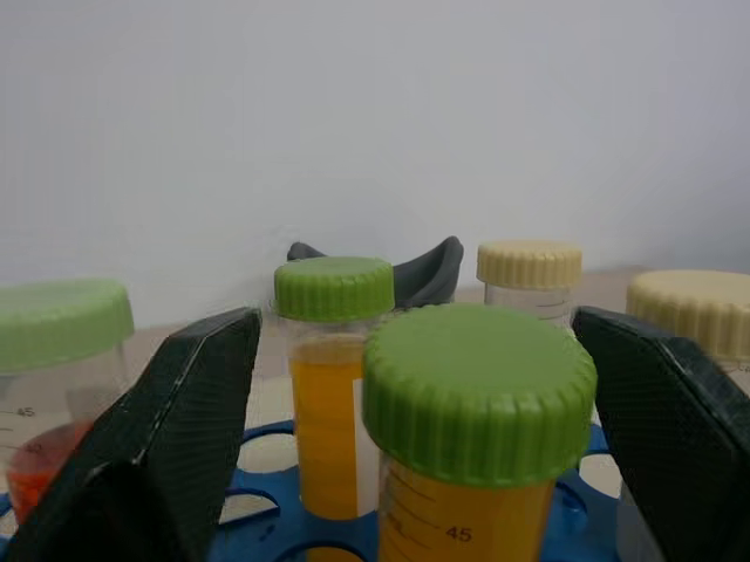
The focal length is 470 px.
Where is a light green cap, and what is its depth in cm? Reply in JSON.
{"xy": [477, 398], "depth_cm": 6.2}
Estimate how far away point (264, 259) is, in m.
0.543
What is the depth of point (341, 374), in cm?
13.3
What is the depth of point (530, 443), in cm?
6.1
